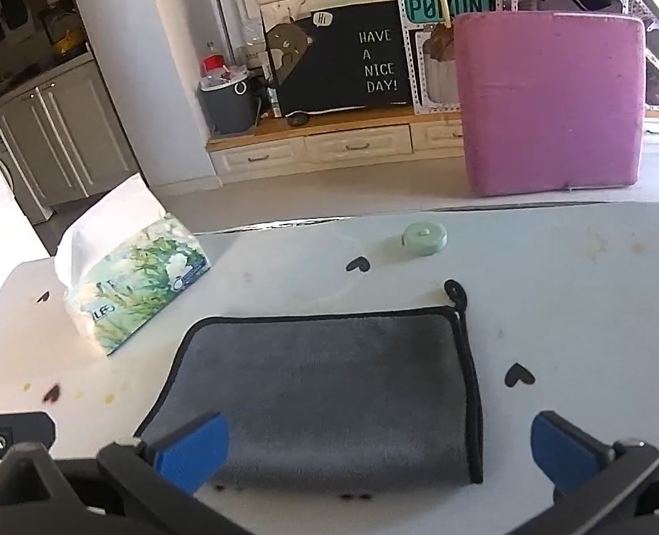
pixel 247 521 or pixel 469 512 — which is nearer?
pixel 469 512

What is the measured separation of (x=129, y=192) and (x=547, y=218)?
506mm

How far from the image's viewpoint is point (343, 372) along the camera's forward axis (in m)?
0.405

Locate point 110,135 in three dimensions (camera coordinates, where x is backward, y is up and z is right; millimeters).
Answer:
(-2222, 709, -1170)

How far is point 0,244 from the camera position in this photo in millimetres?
1085

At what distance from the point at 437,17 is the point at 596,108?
71.0cm

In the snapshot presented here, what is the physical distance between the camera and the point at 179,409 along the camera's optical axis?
0.403 metres

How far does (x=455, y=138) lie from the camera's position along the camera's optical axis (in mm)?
1959

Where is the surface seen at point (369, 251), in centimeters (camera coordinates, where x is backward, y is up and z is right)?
(-53.6, 1.8, 4.6)

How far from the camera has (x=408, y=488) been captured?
31.3cm

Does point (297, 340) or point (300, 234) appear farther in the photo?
point (300, 234)

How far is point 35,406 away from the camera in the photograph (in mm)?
470

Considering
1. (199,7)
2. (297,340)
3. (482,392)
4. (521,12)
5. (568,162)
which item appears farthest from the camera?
(199,7)

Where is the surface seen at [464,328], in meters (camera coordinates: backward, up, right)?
(-0.400, -0.054, 0.119)

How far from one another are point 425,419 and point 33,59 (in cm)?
302.5

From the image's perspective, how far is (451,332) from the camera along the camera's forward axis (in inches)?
15.78

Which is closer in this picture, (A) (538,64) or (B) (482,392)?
(B) (482,392)

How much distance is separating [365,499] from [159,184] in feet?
7.680

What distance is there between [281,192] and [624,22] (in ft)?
5.318

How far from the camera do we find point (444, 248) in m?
0.513

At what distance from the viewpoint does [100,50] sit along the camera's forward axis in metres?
1.870

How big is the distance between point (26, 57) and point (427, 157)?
2490mm

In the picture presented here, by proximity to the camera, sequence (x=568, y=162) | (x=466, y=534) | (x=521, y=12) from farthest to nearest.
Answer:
(x=568, y=162) > (x=521, y=12) > (x=466, y=534)
